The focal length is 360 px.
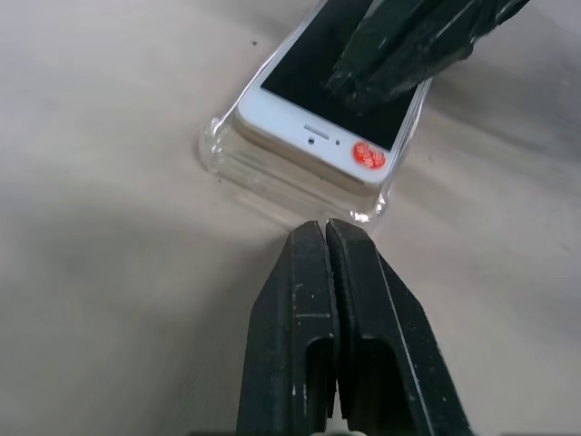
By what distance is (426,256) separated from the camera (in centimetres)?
11.6

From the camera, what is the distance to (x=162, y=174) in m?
0.108

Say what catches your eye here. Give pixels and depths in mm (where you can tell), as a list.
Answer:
- clear plastic phone case (228, 163)
- white smartphone (309, 137): 112 mm

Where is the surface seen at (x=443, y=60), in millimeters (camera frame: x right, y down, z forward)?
(41, -42, 94)

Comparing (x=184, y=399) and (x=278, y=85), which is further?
(x=278, y=85)

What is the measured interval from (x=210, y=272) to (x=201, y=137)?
0.046 m

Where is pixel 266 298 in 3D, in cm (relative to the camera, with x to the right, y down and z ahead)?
(-0.5, 1.5, 6.7)

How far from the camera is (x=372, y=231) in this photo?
116 mm

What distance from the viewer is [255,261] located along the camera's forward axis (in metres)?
0.101

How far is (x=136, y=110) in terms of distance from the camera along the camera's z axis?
0.115 meters

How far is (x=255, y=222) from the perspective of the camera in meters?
0.108

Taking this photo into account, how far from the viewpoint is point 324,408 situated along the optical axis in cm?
6.0

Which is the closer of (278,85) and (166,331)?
(166,331)

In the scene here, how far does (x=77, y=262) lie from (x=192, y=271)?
29 mm

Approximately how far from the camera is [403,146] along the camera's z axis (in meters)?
0.121

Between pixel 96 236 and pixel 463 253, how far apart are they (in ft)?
0.368
